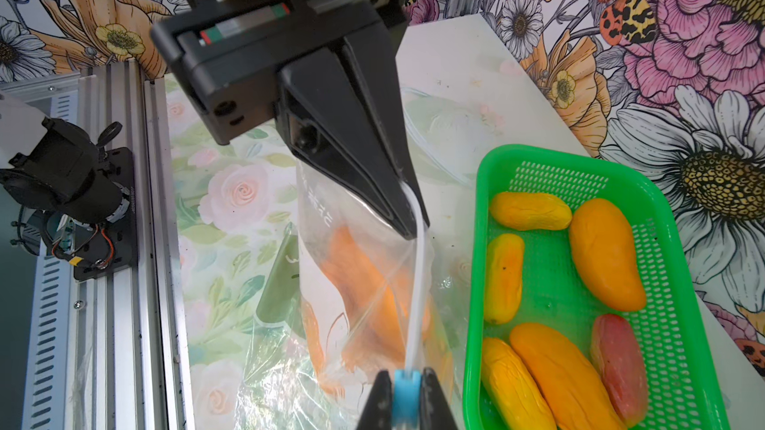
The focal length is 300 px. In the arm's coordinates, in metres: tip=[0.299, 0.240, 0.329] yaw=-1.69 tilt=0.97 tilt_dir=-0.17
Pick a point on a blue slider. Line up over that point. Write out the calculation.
Blue slider: pixel (407, 398)
Where the gripper would land: (406, 381)
Error right in the image ≈ -0.001 m
Error up in the image ≈ -0.004 m
Image right, in the arm's axes = (cos(yaw), sin(yaw)) = (cos(-1.69), sin(-1.69)) = (-0.119, -0.993)
Image up, in the arm's axes = (-sin(yaw), cos(yaw)) = (0.993, -0.119)
Move = error right * image right + error up * image up = -0.001 * (-0.119, -0.993) + (-0.004) * (0.993, -0.119) = (-0.004, 0.001) m
New position = tip + move = (0.299, 0.240) + (-0.004, 0.001) = (0.295, 0.241) m
Distance to move = sqrt((-0.004)^2 + 0.001^2) = 0.004 m
Lined up before the move (within 0.02 m)? 0.004 < 0.02, so yes
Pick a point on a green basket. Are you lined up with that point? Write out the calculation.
Green basket: pixel (563, 156)
Where the gripper would land: (406, 381)
Error right in the image ≈ 0.245 m
Error up in the image ≈ 0.274 m
Image right, in the arm's axes = (cos(yaw), sin(yaw)) = (cos(-1.69), sin(-1.69)) = (-0.119, -0.993)
Image up, in the arm's axes = (-sin(yaw), cos(yaw)) = (0.993, -0.119)
Move = error right * image right + error up * image up = 0.245 * (-0.119, -0.993) + 0.274 * (0.993, -0.119) = (0.243, -0.276) m
New position = tip + move = (0.299, 0.240) + (0.243, -0.276) = (0.542, -0.036) m
Distance to move = sqrt(0.243^2 + (-0.276)^2) = 0.368 m
Lined up (within 0.02 m)? 0.368 >= 0.02, so no
